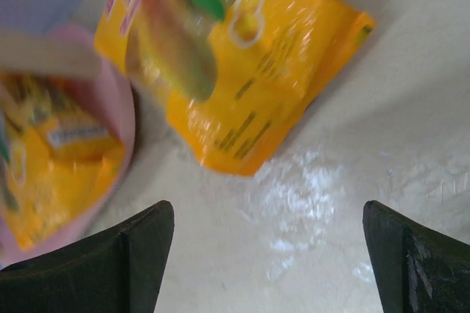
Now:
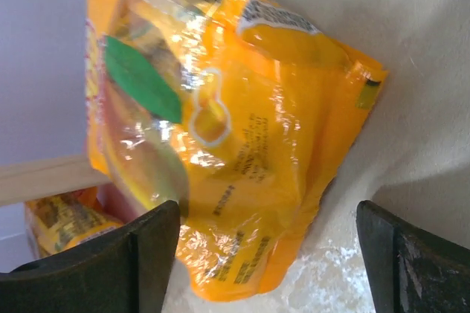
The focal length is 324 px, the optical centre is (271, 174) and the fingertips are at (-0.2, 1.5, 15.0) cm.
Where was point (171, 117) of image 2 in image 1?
[214, 16]
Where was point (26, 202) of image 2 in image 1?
out of view
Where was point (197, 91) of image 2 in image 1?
[242, 2]
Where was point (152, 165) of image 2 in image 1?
[186, 51]
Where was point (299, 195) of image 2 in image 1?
[301, 95]
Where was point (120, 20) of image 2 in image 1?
out of view
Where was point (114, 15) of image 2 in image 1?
out of view
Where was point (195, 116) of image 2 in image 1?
[235, 20]
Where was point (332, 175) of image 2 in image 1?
[319, 91]
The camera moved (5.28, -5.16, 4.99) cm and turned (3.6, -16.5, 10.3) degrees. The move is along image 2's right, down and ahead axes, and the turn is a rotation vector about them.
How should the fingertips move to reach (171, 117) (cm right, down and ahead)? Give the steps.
Same point in image 1: (214, 16)
Lens distortion: small
Corrected for the turn = (214, 16) rotated by (-3.6, 16.5, -10.3) degrees = (283, 47)
Shift in x = 283 - 171 = 112 px
Pixels from centre = 283 - 271 = 12 px
Depth = (focal length * move right - pixels from centre * move ahead) / shift = (324 * 5.28 - 12 * 4.99) / 112 = (1710.72 - 59.88) / 112 = 1650.84 / 112 = 14.7 cm
Right of the camera = (x - centre x) * depth / focal length = (171 - 271) * 14.7 / 324 = -4.5 cm
Down from the camera = (y - centre y) * depth / focal length = (117 - 174) * 14.7 / 324 = -2.6 cm
Offset = (right, down, depth) - fingertips = (-4.5, -2.6, 14.7) - (-0.2, 1.5, 15.0) = (-4.3, -4.1, -0.3) cm
Between the fingers? no
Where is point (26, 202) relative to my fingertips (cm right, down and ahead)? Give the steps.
Same point in image 1: out of view, so can't triangulate
Depth: about 26.9 cm
Right of the camera: about -20.7 cm
Down from the camera: about 2.3 cm
Offset = (right, down, depth) - fingertips = (-20.7, 2.3, 26.9) - (-0.2, 1.5, 15.0) = (-20.5, 0.8, 11.9) cm
Between the fingers? no
